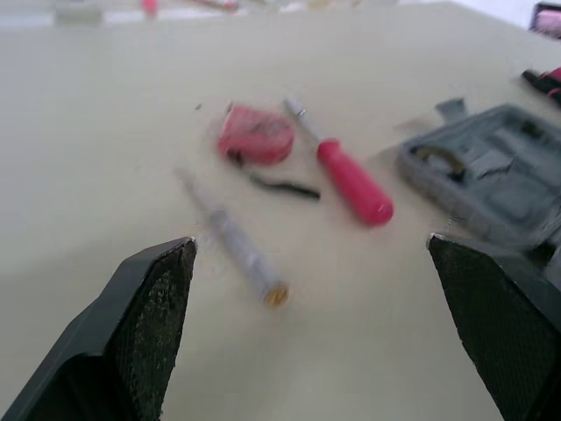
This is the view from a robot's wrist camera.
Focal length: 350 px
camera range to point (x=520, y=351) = 65 mm.
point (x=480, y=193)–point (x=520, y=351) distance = 215 mm.
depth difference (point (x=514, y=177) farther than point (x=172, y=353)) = 195 mm.
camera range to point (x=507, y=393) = 69 mm.
